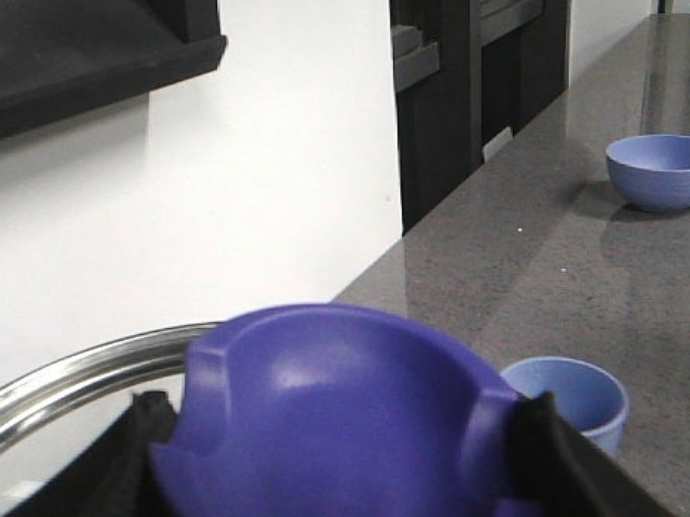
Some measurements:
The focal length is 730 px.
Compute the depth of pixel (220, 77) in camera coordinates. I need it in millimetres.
595 millimetres.
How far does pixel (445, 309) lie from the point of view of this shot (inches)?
30.4 inches.
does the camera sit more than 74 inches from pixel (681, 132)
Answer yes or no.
No.
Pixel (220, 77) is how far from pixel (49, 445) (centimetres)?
53.6 centimetres.
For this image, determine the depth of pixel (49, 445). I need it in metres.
0.092 metres.
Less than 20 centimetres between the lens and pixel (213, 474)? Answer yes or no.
Yes.
